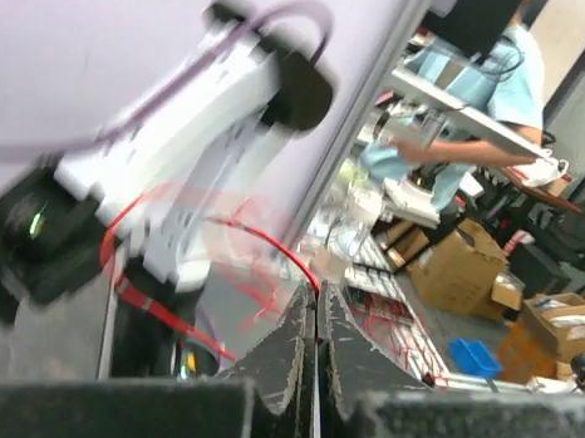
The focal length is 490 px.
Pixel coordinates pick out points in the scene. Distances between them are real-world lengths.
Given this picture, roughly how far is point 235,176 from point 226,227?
6.5 centimetres

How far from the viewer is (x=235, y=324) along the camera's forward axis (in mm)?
737

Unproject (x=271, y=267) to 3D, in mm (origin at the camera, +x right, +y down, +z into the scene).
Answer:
(-37, 91, 916)

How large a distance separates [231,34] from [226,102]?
0.183 feet

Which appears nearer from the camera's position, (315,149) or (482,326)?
(315,149)

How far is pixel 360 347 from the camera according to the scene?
0.092m

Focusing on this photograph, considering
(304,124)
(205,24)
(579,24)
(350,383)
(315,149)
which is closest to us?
(350,383)

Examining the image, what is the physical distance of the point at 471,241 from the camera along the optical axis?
2904mm

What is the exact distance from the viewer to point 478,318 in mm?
3038

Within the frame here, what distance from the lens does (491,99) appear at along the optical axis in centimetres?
138.3

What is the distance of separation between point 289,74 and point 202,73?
0.074m

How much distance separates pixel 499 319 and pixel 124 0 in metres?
3.014

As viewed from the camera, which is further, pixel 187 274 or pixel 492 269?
pixel 492 269

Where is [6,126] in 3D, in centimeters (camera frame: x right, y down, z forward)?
(-40.7, -13.2, 72.6)

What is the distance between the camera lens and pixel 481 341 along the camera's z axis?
2527mm

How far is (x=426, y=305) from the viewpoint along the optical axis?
2872 mm

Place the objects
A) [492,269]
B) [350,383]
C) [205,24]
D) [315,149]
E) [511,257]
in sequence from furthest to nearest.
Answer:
[511,257]
[492,269]
[315,149]
[205,24]
[350,383]

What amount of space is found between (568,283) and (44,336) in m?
3.260

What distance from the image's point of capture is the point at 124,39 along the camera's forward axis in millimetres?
699

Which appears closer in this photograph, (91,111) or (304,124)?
(304,124)

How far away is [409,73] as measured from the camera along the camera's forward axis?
94.2 centimetres

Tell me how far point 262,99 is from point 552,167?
9.876 ft

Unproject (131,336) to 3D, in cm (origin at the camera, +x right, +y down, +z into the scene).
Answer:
(-18.3, 13.4, 56.7)
